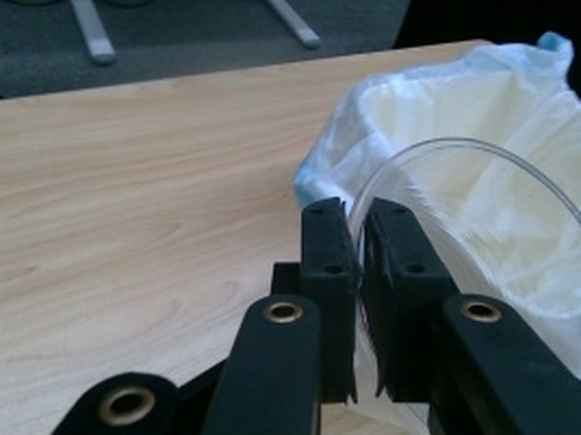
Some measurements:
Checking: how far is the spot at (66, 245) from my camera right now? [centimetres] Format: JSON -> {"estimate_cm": 32.4}
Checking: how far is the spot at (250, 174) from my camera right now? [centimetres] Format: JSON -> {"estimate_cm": 40.2}
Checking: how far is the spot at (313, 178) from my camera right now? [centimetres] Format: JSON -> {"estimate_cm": 23.7}
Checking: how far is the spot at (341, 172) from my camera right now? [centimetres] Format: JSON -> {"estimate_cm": 23.4}
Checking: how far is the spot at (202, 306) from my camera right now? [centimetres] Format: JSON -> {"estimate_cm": 31.6}
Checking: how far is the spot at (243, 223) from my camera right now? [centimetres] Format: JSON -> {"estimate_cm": 36.7}
